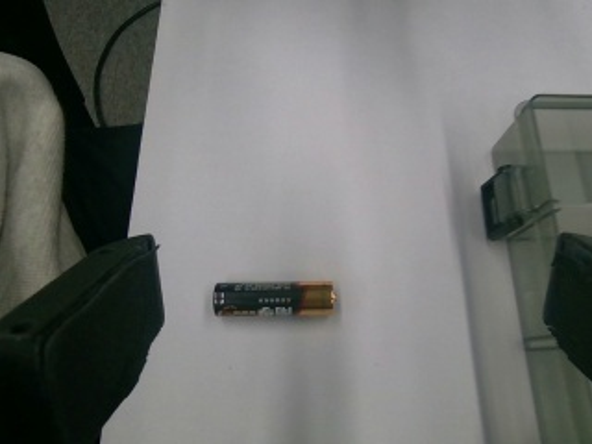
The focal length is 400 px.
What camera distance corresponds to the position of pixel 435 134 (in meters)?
0.203

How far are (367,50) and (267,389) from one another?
180 millimetres

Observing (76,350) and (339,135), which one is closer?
(76,350)

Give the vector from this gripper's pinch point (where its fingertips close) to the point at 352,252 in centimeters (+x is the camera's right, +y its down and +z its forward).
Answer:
(1.1, 0.7, 7.2)

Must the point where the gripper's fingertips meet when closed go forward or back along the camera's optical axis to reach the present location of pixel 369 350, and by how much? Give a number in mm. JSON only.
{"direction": "forward", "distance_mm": 57}

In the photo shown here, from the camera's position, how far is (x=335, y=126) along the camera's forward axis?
0.205 metres

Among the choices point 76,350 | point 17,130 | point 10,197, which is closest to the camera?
point 76,350

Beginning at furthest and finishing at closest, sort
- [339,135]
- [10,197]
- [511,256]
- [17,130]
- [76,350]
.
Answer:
[17,130] → [10,197] → [339,135] → [511,256] → [76,350]

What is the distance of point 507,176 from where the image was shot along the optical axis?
0.162 meters

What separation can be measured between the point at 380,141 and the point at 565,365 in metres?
0.124

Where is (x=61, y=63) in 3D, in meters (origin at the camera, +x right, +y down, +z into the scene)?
(-0.234, -0.159, 0.413)

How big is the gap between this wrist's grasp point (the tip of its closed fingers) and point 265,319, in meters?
0.077

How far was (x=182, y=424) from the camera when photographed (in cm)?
16.2

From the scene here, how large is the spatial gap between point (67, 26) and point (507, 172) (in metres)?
1.182

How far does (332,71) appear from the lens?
21.7 centimetres

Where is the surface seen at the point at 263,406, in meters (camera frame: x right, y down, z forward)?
(-0.013, 0.074, 0.163)

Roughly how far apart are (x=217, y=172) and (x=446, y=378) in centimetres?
13.9

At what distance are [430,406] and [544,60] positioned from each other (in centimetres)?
19.4

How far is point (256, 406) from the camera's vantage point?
163 mm

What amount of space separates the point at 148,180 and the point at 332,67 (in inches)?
4.42

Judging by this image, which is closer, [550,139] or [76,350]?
[76,350]

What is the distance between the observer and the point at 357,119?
206mm

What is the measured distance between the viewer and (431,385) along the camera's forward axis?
0.538 feet

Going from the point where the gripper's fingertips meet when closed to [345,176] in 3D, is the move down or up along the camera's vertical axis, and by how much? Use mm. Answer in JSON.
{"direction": "up", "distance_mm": 29}

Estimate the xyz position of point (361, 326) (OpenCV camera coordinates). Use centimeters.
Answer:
(2.9, 4.5, 17.2)

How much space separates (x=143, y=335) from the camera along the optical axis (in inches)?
3.28
